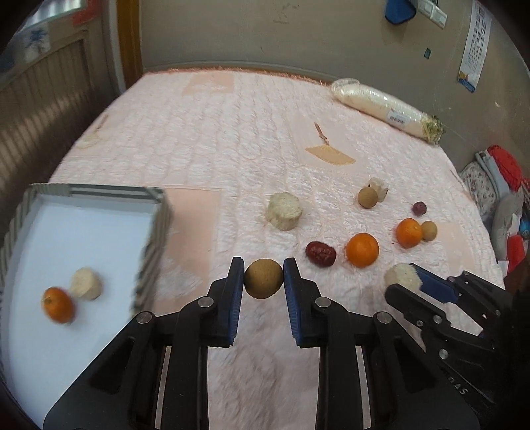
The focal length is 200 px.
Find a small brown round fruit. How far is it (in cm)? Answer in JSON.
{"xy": [429, 230], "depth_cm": 19.2}
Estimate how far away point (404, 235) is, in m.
0.18
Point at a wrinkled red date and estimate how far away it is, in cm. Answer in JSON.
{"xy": [321, 254], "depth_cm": 16.2}
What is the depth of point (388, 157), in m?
0.29
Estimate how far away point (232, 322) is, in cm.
7.4
